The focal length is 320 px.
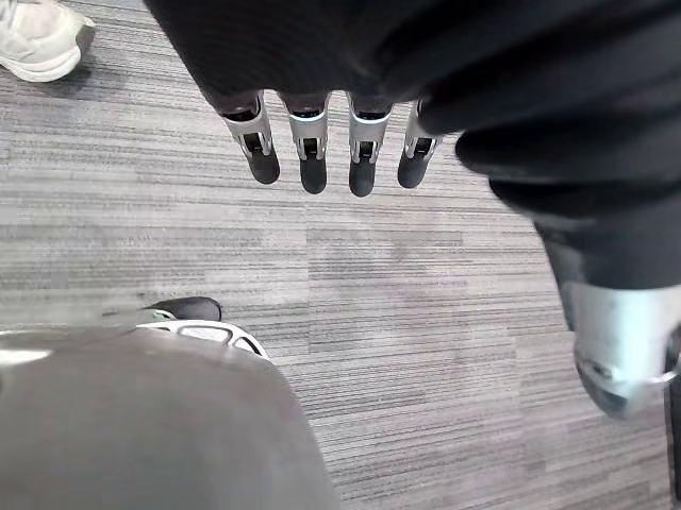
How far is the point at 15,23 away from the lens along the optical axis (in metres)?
0.42

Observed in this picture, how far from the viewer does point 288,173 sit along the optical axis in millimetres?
625

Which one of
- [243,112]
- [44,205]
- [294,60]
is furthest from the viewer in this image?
[44,205]

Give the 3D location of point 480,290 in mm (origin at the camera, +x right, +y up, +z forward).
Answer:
(300, -61, 747)

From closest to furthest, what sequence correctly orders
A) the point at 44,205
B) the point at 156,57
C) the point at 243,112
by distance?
the point at 243,112 → the point at 44,205 → the point at 156,57

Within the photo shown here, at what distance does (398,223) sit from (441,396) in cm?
38.2

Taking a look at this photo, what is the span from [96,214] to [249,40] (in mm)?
596

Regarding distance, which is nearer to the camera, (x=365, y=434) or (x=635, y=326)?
(x=635, y=326)

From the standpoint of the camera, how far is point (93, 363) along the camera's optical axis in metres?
0.18

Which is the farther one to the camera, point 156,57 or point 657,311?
point 156,57

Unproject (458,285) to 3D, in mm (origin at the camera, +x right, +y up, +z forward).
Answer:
(244, -48, 731)

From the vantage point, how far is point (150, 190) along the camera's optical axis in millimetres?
549

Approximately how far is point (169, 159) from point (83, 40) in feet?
0.68

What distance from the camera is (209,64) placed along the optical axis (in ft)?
0.25

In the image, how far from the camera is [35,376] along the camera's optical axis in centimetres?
15.9

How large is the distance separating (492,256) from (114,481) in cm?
77.3

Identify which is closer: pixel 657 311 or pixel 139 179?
pixel 657 311

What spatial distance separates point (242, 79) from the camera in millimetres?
80

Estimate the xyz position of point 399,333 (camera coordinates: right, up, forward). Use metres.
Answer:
(0.104, -0.145, 0.679)

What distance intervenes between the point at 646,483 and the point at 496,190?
1.23m

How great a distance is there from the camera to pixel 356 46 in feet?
0.21

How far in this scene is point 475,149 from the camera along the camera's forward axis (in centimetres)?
7.7

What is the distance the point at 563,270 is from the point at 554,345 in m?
0.86
